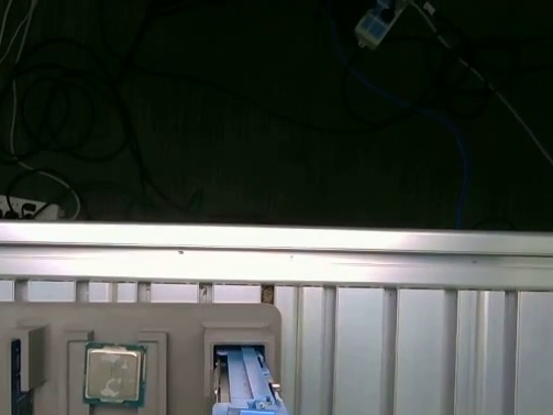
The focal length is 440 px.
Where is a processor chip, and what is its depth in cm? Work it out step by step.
Pixel: (113, 373)
Edge pixels: (85, 373), (145, 376)
Apparent size = √((145 - 85)² + (376 - 373)²) = 60 px
True size ≈ 3.6 cm
Distance = focal length × true size / apparent size = 440 × 3.6 / 60 = 26.4 cm
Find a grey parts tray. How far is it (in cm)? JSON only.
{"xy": [172, 319], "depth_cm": 27.3}
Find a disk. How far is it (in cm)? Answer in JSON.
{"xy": [247, 385], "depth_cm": 18.1}
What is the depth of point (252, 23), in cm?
108.9
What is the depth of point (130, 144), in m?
1.096
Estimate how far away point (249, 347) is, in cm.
24.4
